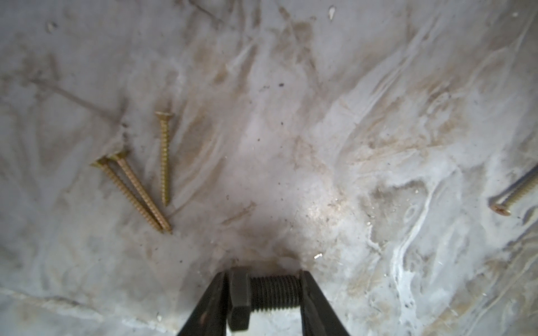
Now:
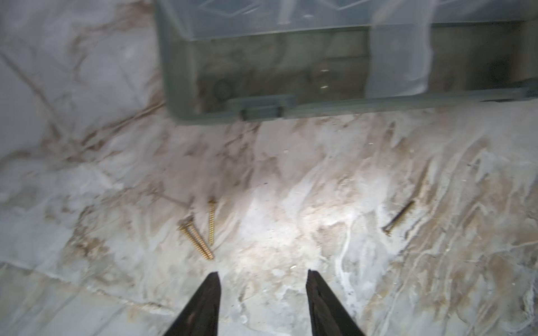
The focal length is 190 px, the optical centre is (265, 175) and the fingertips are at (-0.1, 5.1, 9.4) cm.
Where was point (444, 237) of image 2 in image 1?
out of view
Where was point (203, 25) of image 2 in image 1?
out of view
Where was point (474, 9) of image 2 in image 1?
out of view
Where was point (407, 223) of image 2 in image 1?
[535, 194]
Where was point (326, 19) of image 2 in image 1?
out of view
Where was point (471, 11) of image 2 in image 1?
out of view
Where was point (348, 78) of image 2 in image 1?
out of view
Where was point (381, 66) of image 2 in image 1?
out of view
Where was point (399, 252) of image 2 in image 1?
[507, 245]
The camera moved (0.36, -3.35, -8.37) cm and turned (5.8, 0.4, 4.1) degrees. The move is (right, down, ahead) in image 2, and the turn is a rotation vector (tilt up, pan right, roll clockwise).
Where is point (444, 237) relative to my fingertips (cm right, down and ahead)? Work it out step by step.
Same point in image 1: out of view, so can't triangulate
Estimated depth: about 18.6 cm
Right of the camera: about 17.6 cm
Down from the camera: about 5.6 cm
From the fingertips = (right, down, depth) - fingertips = (17.6, 5.6, 18.6) - (-0.1, 5.1, 9.4) = (17.7, 0.5, 9.2) cm
Would the fingertips close on that exact spot? no
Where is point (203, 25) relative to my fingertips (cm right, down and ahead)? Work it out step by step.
Same point in image 1: out of view, so can't triangulate
Estimated depth: about 12.6 cm
Right of the camera: about -4.1 cm
Down from the camera: about -9.3 cm
From the fingertips = (right, down, depth) - fingertips = (-4.1, -9.3, 12.6) - (-0.1, 5.1, 9.4) = (-4.0, -14.4, 3.2) cm
Would the fingertips close on that exact spot? no
